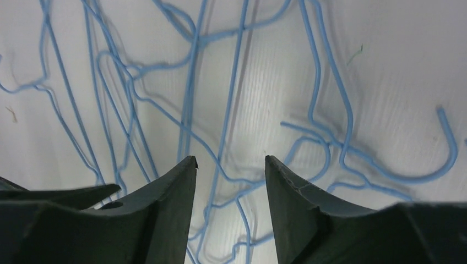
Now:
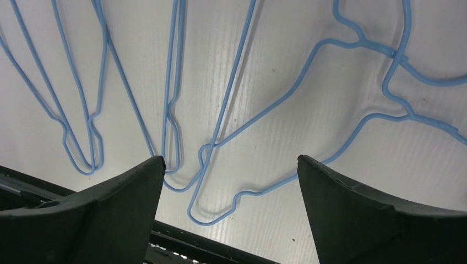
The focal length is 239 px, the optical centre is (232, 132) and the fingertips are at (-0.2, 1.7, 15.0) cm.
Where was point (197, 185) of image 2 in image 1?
[202, 236]
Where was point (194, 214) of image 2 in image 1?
[202, 260]
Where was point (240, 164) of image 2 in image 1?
[237, 221]
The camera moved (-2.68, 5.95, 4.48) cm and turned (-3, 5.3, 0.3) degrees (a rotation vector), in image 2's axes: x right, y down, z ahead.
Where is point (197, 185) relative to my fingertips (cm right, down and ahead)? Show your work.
Same point in image 1: (202, 236)
Lens distortion: small
Corrected for the turn = (202, 236) rotated by (3, -5.3, -0.3) degrees = (181, 223)
Parallax in y = 223 − 185 = 38 px
Pixels from centre = 223 − 132 = 91 px
Depth = (focal length × move down − pixels from centre × move ahead) / parallax = (239 × 5.95 − 91 × 4.48) / 38 = (1422.05 − 407.68) / 38 = 1014.37 / 38 = 26.7 cm
Right of the camera = (x − centre x) × depth / focal length = (197 − 232) × 26.7 / 239 = -3.9 cm
Down from the camera = (y − centre y) × depth / focal length = (185 − 132) × 26.7 / 239 = 5.9 cm
Offset = (right, down, depth) − fingertips = (-3.9, 5.9, 26.7) − (-0.2, 1.7, 15.0) = (-3.7, 4.2, 11.7) cm
Is that point where the fingertips would close? no
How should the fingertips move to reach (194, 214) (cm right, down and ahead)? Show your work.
Same point in image 1: (202, 260)
Lens distortion: small
Corrected for the turn = (202, 260) rotated by (3, -5.3, -0.3) degrees = (181, 246)
Parallax in y = 246 − 214 = 32 px
Pixels from centre = 246 − 132 = 114 px
Depth = (focal length × move down − pixels from centre × move ahead) / parallax = (239 × 5.95 − 114 × 4.48) / 32 = (1422.05 − 510.72) / 32 = 911.33 / 32 = 28.5 cm
Right of the camera = (x − centre x) × depth / focal length = (194 − 232) × 28.5 / 239 = -4.5 cm
Down from the camera = (y − centre y) × depth / focal length = (214 − 132) × 28.5 / 239 = 9.8 cm
Offset = (right, down, depth) − fingertips = (-4.5, 9.8, 28.5) − (-0.2, 1.7, 15.0) = (-4.3, 8.1, 13.5) cm
Is that point where the fingertips would close? no
